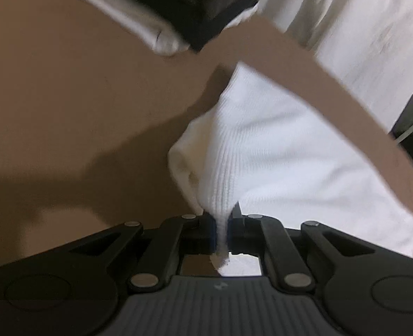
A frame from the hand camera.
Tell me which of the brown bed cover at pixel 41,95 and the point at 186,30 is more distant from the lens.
the point at 186,30
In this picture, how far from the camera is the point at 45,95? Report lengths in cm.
20.2 cm
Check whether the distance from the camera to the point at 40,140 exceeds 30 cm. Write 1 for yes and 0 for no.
0
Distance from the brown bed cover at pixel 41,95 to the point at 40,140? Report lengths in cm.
5.2 cm
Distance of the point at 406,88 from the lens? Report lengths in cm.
73.1 cm
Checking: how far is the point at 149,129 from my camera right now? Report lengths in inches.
9.9 in
